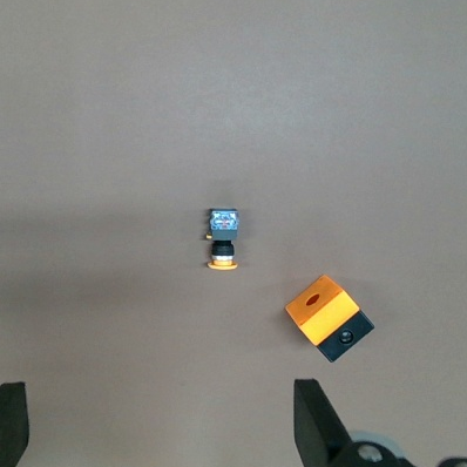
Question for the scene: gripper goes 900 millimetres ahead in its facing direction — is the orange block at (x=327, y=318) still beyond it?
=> no
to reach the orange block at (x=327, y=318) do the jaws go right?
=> yes
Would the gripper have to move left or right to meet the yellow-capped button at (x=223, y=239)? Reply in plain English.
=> To line up with the yellow-capped button at (x=223, y=239), the gripper must shift right.
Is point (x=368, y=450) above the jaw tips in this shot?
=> No.
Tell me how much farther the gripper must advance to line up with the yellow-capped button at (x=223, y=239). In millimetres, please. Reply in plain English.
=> The forward distance from the fingertips along the gripper's axis to the yellow-capped button at (x=223, y=239) is 415 millimetres.
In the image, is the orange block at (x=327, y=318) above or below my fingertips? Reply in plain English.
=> The orange block at (x=327, y=318) appears above the fingertips in the image.
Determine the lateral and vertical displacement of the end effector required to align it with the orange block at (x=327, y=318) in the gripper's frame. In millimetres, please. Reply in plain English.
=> To center the orange block at (x=327, y=318) on the tool axis, the gripper moves 181 millimetres to the right and 100 millimetres down.
